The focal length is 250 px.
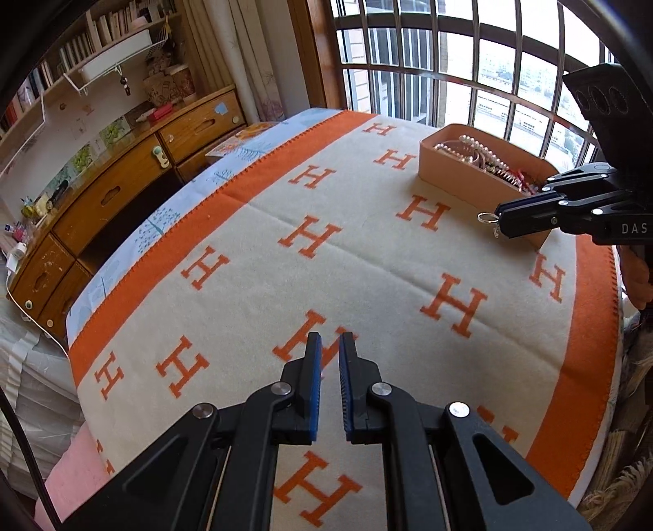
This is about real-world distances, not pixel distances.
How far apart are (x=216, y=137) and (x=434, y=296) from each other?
94.3 centimetres

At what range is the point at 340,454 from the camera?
13.5 cm

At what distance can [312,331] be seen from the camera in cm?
18.9

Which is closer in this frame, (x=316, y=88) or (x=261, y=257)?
(x=261, y=257)

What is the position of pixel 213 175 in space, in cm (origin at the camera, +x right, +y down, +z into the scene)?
(-18.7, -17.2, 36.8)

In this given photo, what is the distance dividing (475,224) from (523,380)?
161mm

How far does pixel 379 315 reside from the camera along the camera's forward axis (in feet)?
0.617

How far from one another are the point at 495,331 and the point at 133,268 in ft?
1.348

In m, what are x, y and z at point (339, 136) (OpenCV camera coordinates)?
(0.024, -0.233, 0.367)

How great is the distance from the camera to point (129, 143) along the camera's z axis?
0.546 m

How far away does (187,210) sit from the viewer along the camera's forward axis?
32.0cm

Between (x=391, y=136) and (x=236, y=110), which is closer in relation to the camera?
(x=391, y=136)

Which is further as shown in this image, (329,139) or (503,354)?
(329,139)

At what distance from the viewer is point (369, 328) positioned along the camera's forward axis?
0.183m

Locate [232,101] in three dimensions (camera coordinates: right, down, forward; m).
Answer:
(-0.351, -0.668, 0.734)

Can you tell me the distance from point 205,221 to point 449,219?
28.8 cm

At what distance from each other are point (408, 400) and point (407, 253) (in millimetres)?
163

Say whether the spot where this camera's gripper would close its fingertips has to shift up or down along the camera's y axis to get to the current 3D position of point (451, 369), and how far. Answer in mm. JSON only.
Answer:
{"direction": "down", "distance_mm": 31}

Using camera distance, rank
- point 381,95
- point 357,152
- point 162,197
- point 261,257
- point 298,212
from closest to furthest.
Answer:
point 261,257 → point 298,212 → point 357,152 → point 381,95 → point 162,197

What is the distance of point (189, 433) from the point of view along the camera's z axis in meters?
0.055

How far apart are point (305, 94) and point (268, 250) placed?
82.9cm

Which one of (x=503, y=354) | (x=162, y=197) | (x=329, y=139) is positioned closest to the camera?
(x=503, y=354)

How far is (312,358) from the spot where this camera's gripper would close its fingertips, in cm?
3.3

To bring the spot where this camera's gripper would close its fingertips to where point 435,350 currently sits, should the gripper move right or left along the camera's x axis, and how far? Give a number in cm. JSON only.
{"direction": "right", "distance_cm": 8.0}

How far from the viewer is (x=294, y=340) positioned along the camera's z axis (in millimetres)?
187

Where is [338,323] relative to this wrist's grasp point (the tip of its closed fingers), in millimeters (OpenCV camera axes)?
(10, 0, 59)

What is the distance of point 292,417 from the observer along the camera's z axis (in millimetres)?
71
